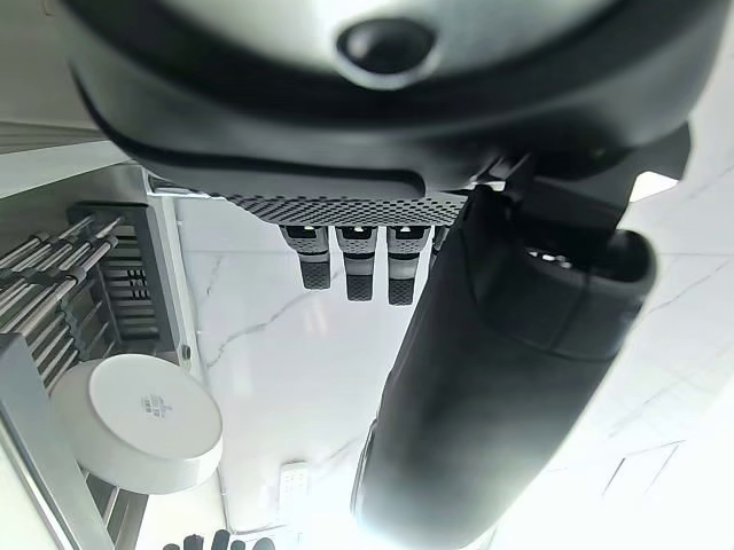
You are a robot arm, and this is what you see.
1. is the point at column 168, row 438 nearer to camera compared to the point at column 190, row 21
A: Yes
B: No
B
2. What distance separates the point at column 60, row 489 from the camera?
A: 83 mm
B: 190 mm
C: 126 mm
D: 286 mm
B
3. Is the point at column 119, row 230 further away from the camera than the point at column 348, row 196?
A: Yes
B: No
A
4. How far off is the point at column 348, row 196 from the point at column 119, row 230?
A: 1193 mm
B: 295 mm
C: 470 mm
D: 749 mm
C
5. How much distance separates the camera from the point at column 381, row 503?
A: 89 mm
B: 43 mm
A
